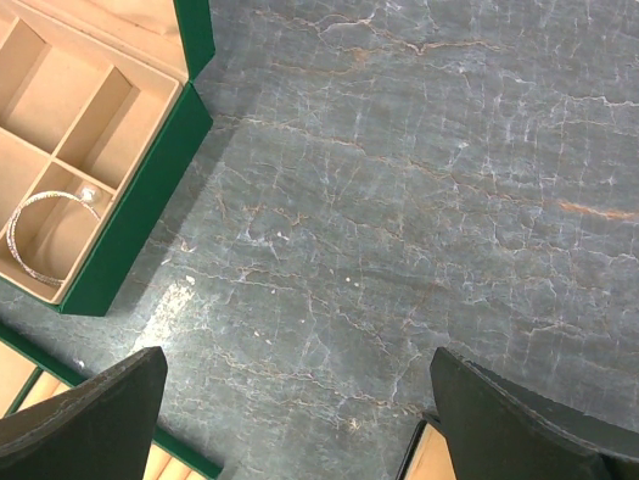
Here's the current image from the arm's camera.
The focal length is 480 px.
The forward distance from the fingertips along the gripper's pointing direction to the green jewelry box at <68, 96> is 11 inches.
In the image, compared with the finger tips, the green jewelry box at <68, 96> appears higher.
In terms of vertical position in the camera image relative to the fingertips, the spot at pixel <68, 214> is further up.
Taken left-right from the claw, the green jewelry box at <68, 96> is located 7 inches left.
